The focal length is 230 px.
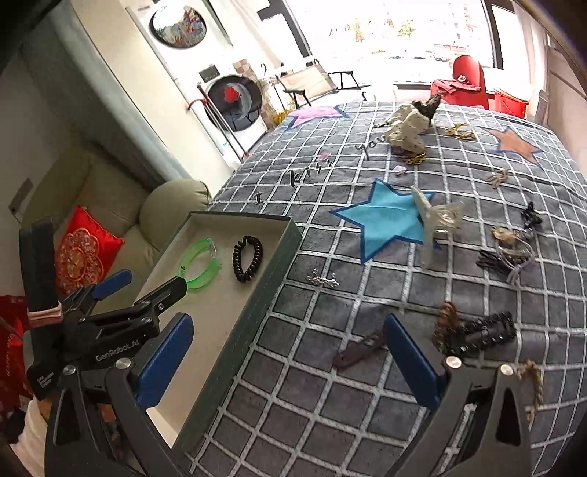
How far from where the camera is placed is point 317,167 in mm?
348

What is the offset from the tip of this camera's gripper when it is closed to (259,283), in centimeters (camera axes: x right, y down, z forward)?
(-2.7, -0.5, 8.5)

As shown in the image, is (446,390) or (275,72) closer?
(446,390)

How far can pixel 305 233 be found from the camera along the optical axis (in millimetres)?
275

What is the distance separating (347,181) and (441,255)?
6.52 inches

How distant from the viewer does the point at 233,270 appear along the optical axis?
279 millimetres

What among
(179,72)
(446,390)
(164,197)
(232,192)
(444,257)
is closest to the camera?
(446,390)

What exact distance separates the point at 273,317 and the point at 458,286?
18.8cm

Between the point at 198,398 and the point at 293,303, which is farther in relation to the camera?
the point at 293,303

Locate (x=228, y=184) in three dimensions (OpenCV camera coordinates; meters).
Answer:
(-0.119, -0.134, 0.433)

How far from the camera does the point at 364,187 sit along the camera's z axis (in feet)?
0.930

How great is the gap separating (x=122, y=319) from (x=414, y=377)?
17.3cm

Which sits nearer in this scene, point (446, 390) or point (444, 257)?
point (446, 390)

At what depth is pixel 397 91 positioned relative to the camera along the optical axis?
1.348 meters

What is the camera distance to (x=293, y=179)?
35.2 centimetres

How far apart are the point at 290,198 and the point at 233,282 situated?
147 millimetres

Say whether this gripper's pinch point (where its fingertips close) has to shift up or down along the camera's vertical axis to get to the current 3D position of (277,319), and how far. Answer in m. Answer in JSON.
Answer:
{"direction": "down", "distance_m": 0.033}

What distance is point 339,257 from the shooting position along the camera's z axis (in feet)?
0.775

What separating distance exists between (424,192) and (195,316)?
327 mm

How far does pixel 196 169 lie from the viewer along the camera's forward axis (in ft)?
3.537

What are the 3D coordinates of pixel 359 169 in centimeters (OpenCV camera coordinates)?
(10.7, -12.0, 30.7)

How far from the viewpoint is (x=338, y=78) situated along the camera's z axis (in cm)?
134.5

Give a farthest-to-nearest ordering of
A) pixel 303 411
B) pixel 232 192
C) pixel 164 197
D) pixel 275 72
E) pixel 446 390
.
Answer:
pixel 275 72, pixel 164 197, pixel 232 192, pixel 303 411, pixel 446 390

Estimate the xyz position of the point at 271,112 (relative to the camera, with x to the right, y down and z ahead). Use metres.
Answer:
(-0.151, -1.325, 1.878)

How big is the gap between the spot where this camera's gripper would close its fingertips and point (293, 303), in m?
0.098

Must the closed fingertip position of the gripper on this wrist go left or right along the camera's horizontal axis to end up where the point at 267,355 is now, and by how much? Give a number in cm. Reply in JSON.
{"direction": "left", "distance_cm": 2.0}

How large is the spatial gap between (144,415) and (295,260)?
0.223 meters
